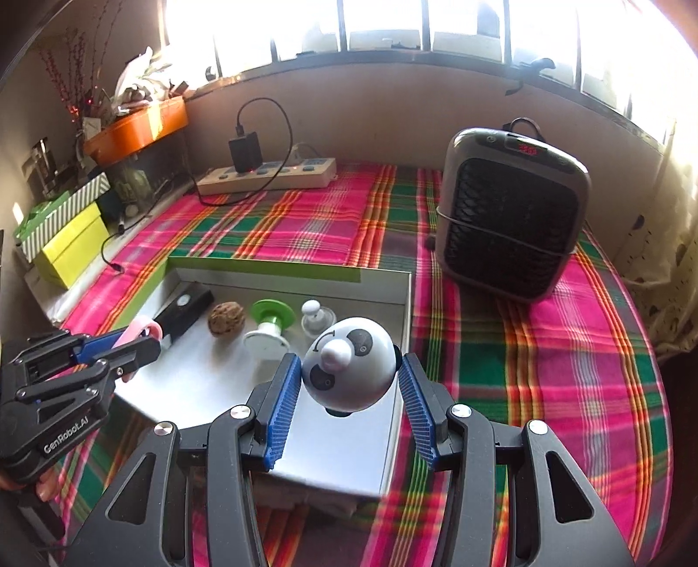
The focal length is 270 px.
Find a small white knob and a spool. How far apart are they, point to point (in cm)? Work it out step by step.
Small white knob: pixel (335, 355), depth: about 10.7 cm
Spool: pixel (272, 315), depth: about 18.2 cm
Offset across the image: about 4.8 cm
Depth offset = 18.2 - 10.7 = 7.5 cm
Distance = sqrt(offset across the image^2 + depth offset^2) = sqrt(4.8^2 + 7.5^2) = 8.9 cm
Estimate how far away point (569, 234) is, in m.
0.136
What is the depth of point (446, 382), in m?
0.163
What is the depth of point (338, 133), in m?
0.422
